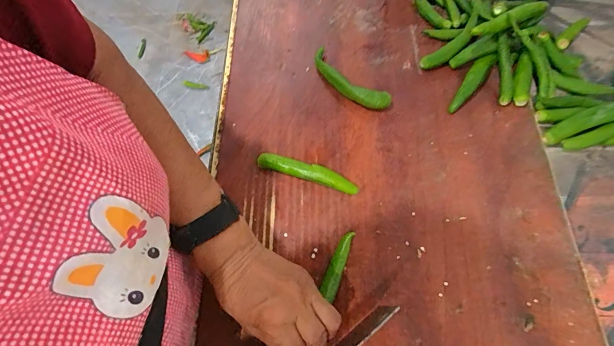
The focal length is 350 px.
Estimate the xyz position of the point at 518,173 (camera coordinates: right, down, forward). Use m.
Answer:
(0.250, 0.000, 0.411)

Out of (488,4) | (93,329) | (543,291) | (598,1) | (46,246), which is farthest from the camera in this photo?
(598,1)

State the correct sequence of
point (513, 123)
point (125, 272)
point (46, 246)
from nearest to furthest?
point (46, 246)
point (125, 272)
point (513, 123)

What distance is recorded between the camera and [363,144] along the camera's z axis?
1.446 feet

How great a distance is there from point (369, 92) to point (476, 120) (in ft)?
0.463

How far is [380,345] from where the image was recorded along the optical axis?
341 millimetres

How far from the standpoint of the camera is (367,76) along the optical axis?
1.612ft

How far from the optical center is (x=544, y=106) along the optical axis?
437 mm

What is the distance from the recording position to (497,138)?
43.2 centimetres

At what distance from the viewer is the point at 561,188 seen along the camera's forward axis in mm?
410

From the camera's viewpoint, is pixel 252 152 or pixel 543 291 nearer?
pixel 543 291

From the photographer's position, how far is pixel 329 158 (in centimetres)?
43.5

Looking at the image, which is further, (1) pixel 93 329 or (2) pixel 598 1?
(2) pixel 598 1

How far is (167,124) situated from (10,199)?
0.156 metres

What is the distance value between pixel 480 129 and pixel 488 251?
6.11 inches

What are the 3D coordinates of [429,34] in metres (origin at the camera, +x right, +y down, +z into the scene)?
(0.176, -0.199, 0.498)

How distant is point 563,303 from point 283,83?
0.414 metres

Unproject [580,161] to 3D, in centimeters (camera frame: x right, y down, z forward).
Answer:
(33.3, -1.4, 42.2)

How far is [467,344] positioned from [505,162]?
0.214 m

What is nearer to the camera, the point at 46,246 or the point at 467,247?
the point at 46,246

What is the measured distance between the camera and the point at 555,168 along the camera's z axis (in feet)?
1.383

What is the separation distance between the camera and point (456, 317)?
0.347m

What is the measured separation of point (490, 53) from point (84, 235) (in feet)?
1.608
